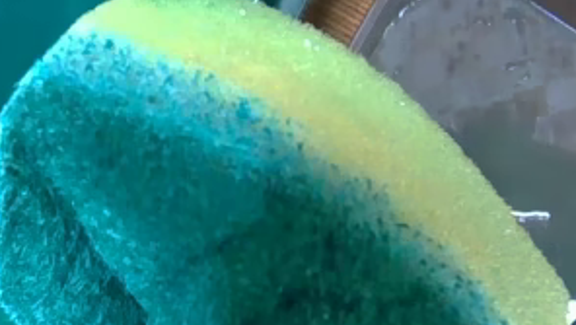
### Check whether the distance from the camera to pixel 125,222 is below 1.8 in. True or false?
False.

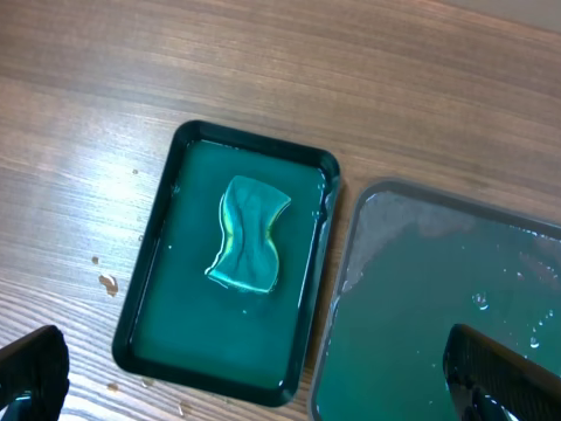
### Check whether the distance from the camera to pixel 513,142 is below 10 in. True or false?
False.

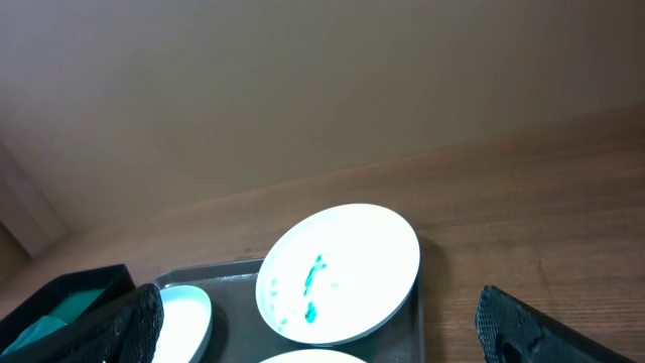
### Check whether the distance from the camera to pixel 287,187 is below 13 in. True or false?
False.

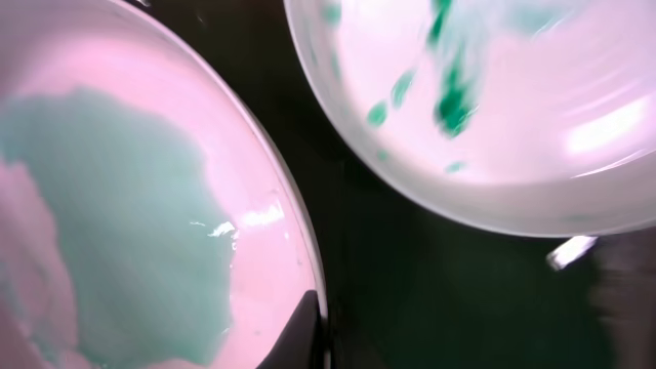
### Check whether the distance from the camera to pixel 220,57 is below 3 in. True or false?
False.

